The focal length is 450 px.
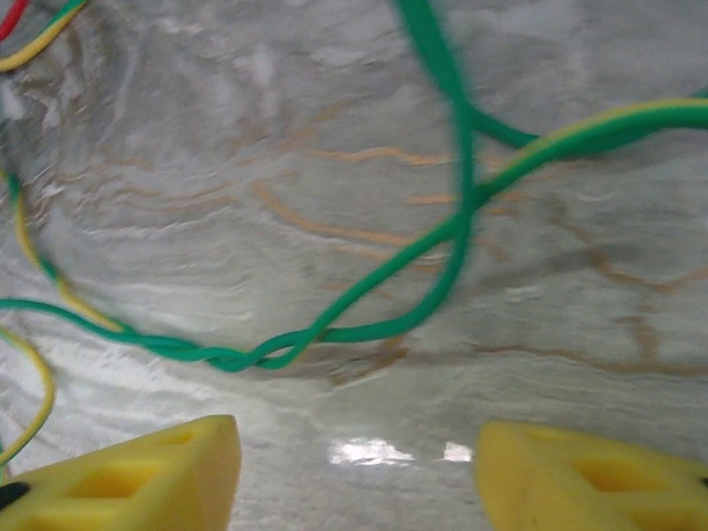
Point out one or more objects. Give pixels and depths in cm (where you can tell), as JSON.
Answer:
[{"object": "cables", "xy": [464, 212]}, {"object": "marbled table", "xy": [334, 125], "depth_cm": 9.8}]

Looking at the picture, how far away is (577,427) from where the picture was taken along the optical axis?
84 millimetres

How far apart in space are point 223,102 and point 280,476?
0.094 metres

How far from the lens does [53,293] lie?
0.476 ft

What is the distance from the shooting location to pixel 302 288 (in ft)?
0.346

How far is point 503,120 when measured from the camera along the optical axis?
0.083 meters

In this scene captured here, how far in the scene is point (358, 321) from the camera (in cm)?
10.0

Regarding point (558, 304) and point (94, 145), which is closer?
point (558, 304)

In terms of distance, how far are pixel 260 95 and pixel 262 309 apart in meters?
0.051

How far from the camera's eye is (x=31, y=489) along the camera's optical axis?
0.209 feet

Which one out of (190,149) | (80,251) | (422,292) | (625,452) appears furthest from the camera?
(80,251)

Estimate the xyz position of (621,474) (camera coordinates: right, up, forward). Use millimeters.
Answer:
(42, -33, 69)

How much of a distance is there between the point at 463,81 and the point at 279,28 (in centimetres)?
4.4

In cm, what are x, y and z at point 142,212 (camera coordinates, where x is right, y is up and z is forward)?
(-5.8, 1.5, 12.5)

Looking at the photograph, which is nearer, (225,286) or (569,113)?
(569,113)

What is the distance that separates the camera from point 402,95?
0.091 metres

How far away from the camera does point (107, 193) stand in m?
0.130

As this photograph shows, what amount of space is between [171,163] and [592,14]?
99 millimetres
